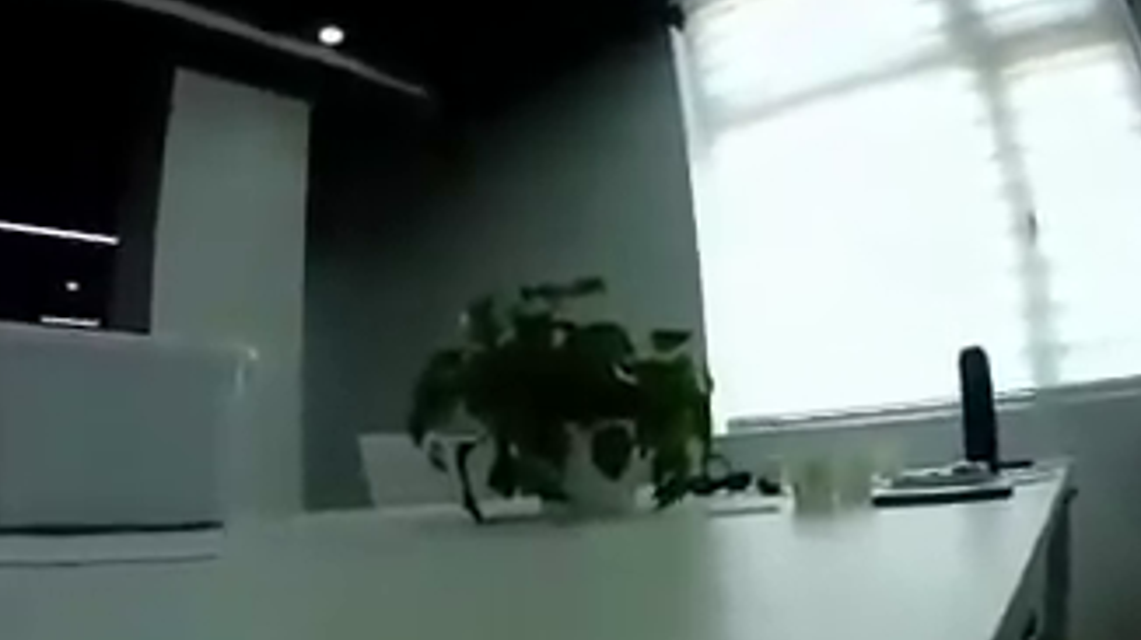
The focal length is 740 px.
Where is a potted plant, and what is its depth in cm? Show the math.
Pixel: (582, 407)
Edges: (413, 404), (710, 389)
Size in pixels = sqrt((710 - 413)^2 + (404 - 389)^2) = 297 px
Actual size ≈ 39.6 cm
Depth = focal length * actual size / size in pixels = 740 * 39.6 / 297 = 98.7 cm
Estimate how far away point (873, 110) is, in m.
2.16
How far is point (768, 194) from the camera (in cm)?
246.3
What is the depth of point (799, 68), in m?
2.36
